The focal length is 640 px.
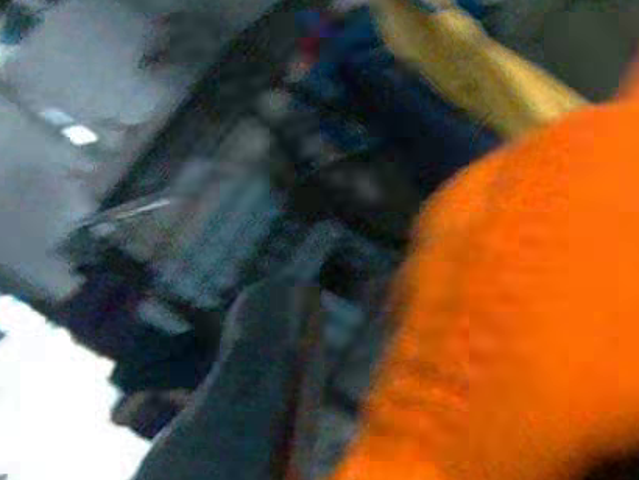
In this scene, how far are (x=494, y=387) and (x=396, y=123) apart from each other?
870mm

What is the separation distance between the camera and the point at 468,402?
0.193 feet

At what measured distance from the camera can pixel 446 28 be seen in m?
0.911

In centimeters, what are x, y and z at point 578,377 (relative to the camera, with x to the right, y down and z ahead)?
(2.3, 1.2, 5.3)

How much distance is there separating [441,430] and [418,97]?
2.831ft

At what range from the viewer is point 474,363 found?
0.060 meters

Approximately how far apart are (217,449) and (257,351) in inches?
0.54

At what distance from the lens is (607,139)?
62 mm

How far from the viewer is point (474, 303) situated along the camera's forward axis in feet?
0.200

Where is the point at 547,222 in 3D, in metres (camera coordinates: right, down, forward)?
(0.022, -0.002, 0.060)

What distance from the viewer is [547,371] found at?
5.5cm

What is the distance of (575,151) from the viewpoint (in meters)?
0.063

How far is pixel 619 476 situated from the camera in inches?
2.25

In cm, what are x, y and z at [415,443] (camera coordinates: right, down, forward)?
(1.0, 2.0, 6.1)

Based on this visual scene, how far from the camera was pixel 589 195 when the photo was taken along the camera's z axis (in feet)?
0.194
